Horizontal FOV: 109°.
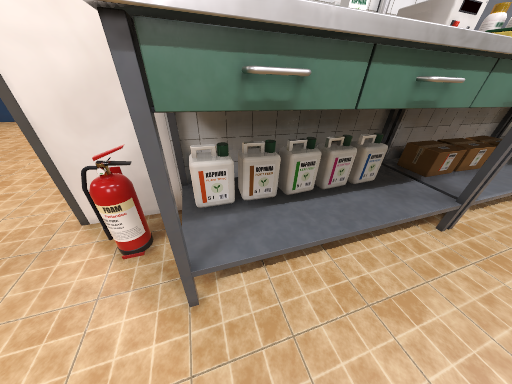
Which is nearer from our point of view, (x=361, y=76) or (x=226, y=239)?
(x=361, y=76)

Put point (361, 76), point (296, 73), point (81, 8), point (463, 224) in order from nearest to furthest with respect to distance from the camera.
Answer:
point (296, 73)
point (361, 76)
point (81, 8)
point (463, 224)

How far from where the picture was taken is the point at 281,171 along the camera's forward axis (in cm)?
99.2

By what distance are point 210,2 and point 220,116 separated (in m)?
0.723

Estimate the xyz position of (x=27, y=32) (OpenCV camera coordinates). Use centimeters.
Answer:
(-78.8, -55.0, 63.3)

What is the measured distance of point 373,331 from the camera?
2.141 ft

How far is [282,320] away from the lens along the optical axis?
0.671 meters

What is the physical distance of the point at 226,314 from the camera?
681 mm

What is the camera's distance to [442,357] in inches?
23.53

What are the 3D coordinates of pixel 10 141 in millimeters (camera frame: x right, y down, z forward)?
(-2852, -587, 2133)

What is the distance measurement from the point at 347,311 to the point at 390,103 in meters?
0.728

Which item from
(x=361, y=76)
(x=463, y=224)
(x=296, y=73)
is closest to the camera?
(x=296, y=73)

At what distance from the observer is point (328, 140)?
966 mm

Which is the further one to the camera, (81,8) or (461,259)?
(461,259)

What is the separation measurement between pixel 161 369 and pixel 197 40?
0.839 meters

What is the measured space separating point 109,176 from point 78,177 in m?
0.359

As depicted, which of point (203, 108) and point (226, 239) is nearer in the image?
point (203, 108)

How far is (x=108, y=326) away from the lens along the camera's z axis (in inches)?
25.04

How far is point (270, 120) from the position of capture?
1063 millimetres

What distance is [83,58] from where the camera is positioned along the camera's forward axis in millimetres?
706

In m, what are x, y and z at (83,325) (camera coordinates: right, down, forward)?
(-0.597, 0.462, 0.636)

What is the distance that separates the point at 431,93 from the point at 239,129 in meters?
0.786

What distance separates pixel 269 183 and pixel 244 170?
15.1 centimetres
